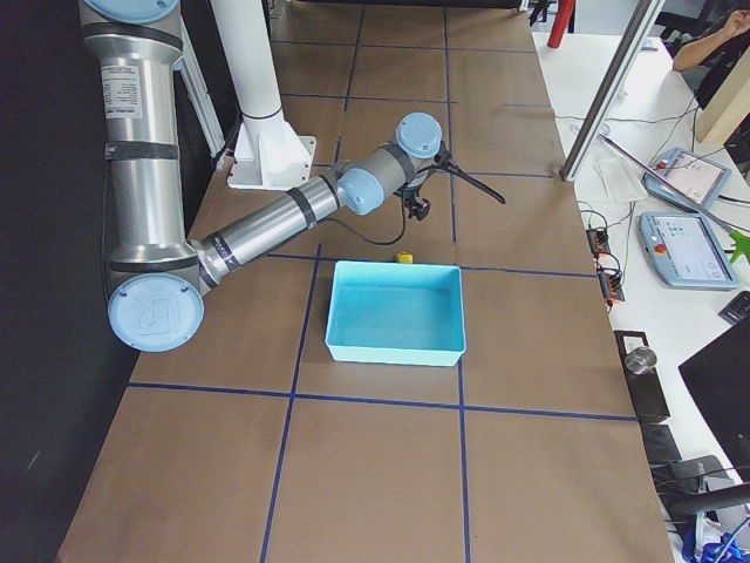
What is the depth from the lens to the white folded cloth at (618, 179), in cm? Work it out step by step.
Physical size ≈ 17.5 cm
Edge pixels: (592, 179), (643, 179)
Size in pixels = 643 − 592 = 51 px
Focal length ≈ 430 px
Distance from the camera = focal length × physical size / size in pixels = 430 × 17.5 / 51 = 147.5 cm
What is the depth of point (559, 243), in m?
1.29
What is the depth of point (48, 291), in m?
0.88
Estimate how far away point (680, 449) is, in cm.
102.9
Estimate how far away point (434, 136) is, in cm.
70.8
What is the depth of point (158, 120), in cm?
56.8
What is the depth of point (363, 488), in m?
0.91
